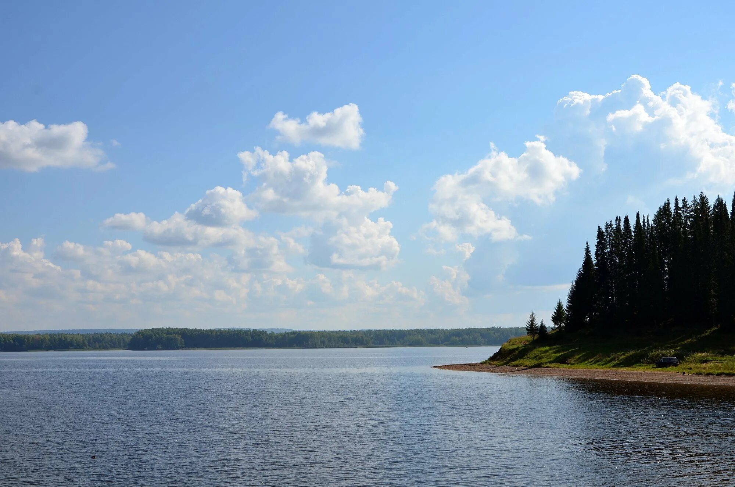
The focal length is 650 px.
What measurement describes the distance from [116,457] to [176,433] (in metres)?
12.0

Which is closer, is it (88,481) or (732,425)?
(88,481)

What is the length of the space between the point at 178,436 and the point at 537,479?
3382 cm

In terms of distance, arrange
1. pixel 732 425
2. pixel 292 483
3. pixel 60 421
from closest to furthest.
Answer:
1. pixel 292 483
2. pixel 732 425
3. pixel 60 421

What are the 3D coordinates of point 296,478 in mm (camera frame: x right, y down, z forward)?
(-4640, 15404, 42688)

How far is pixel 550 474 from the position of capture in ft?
141

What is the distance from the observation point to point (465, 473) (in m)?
43.4

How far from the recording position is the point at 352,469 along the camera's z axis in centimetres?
4497

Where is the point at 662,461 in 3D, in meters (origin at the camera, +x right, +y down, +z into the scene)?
(20.63, 15.25, 45.53)

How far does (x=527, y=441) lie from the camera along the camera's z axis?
55.1m

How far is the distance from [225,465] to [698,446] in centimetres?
3606

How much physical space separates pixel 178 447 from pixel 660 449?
3853 cm

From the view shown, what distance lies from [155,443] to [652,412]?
50.1m

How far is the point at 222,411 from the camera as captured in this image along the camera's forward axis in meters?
79.8

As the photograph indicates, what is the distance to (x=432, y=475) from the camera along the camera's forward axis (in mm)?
42844

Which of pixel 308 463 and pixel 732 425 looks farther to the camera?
pixel 732 425

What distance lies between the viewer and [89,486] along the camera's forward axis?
134 feet

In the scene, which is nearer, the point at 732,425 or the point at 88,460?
the point at 88,460

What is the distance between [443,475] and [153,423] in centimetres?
3873

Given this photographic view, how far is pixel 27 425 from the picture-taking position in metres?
68.4

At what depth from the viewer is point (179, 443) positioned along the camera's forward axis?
56.5 meters

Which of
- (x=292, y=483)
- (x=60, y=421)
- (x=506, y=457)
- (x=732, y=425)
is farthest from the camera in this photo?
(x=60, y=421)

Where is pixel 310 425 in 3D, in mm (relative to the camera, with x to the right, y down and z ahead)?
(-5818, 18679, 66688)
